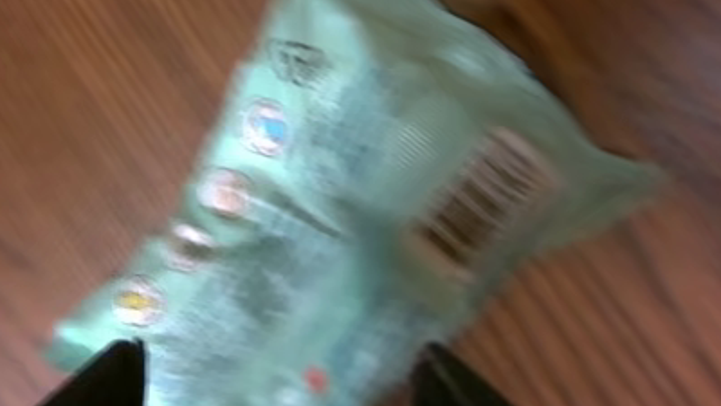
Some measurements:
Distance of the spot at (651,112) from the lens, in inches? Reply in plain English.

Relative to the camera, the spot at (651,112) sits at a depth of 5.1 inches.

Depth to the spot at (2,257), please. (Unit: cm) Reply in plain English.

Relative to the camera, the spot at (2,257) sits at a depth of 18.2 centimetres.

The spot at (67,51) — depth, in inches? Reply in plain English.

The spot at (67,51) is at a depth of 6.1 inches.

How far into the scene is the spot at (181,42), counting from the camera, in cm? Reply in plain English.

From where the picture was taken, the spot at (181,42) is about 14.8 centimetres away.

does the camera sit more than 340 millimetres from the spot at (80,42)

Nope

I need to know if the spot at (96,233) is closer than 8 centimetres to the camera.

Nope

